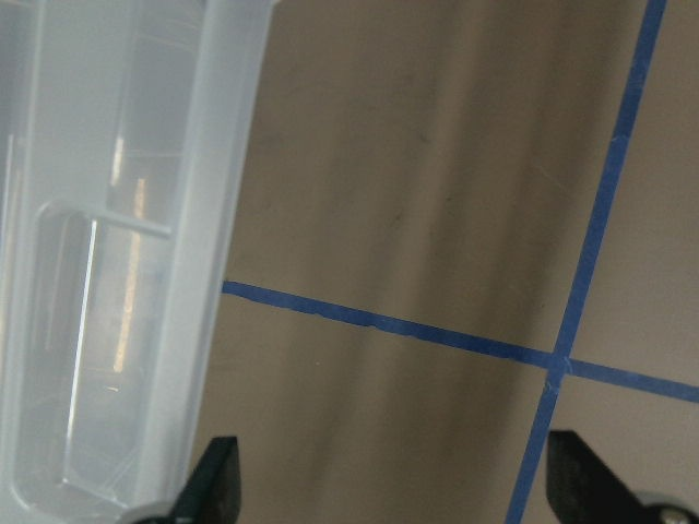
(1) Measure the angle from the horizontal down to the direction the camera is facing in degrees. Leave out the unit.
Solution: 80
